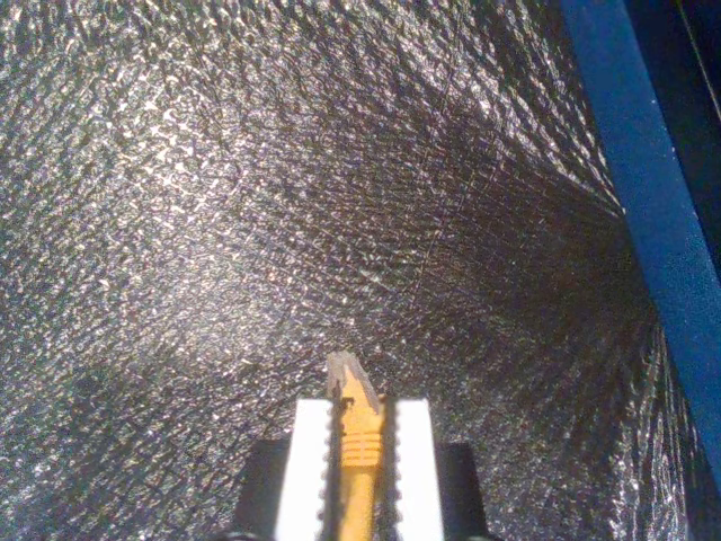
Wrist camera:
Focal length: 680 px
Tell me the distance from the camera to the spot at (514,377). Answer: The range from the camera to the spot at (514,377) is 13.2 inches.
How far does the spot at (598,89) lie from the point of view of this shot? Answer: In camera coordinates, the spot at (598,89) has a depth of 17.4 inches.
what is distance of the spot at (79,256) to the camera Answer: The camera sees the spot at (79,256) at a depth of 12.0 inches.
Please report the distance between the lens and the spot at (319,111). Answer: The range from the camera to the spot at (319,111) is 13.7 inches.
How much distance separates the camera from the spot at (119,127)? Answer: The estimated depth of the spot at (119,127) from the camera is 12.7 inches.
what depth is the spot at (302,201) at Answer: The range from the camera to the spot at (302,201) is 13.2 inches.
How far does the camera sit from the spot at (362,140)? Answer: The depth of the spot at (362,140) is 13.8 inches.
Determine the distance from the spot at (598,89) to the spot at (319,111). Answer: The spot at (598,89) and the spot at (319,111) sit about 7.8 inches from each other.
